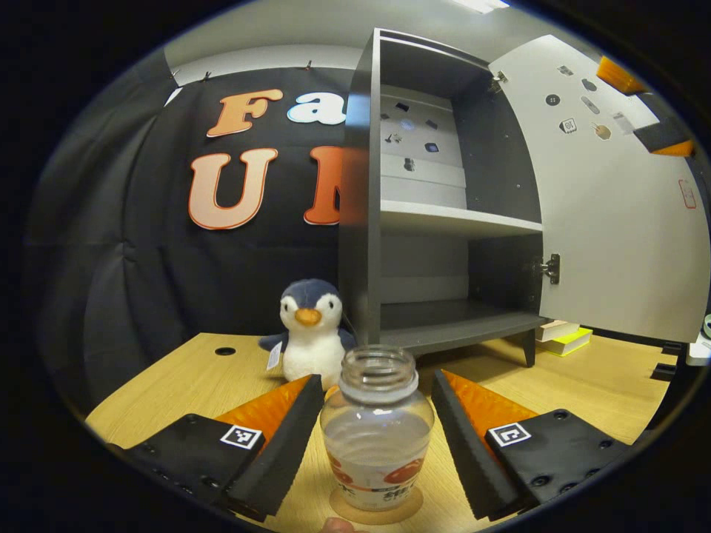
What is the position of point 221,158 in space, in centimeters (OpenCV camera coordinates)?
(-44.7, -39.6, 60.8)

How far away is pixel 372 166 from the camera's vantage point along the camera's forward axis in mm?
269

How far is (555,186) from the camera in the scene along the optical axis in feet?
0.973

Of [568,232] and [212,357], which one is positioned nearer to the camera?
[568,232]

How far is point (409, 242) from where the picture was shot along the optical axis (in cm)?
55.7

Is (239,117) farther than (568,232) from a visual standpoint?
Yes

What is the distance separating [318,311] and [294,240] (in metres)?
0.382

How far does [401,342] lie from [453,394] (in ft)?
0.691

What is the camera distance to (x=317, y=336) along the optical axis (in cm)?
34.9

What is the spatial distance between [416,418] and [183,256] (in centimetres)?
80.0

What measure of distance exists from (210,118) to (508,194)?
40.66 inches

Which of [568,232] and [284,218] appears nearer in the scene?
[568,232]

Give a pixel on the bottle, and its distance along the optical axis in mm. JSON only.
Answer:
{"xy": [377, 437], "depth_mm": 88}

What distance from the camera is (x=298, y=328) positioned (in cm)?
34.6

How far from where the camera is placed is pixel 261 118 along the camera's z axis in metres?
0.643

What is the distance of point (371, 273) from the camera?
0.281 meters

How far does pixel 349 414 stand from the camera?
9.9cm

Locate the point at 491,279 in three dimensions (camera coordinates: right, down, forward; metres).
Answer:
(0.328, 0.035, 0.505)

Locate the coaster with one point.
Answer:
(407,508)
